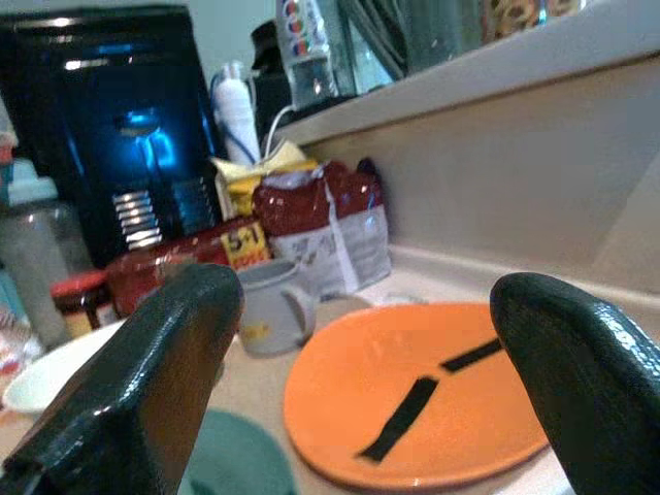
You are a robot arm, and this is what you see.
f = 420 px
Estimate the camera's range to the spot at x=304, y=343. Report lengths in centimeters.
From where the picture was taken, the spot at x=304, y=343 is about 42.3 centimeters away.
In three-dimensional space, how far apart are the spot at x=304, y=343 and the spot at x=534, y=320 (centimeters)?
A string stretched from the spot at x=304, y=343 to the spot at x=534, y=320 would measure 35.8 centimeters.
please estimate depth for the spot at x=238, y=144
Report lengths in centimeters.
The z-distance from the camera to the spot at x=238, y=144 is 70.5 centimeters.
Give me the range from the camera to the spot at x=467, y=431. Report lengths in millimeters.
The spot at x=467, y=431 has a depth from the camera of 255 millimeters.
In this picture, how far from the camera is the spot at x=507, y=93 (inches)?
From the viewpoint of this photo, the spot at x=507, y=93 is 13.6 inches away.
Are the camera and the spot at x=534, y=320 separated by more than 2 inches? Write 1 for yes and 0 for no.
1
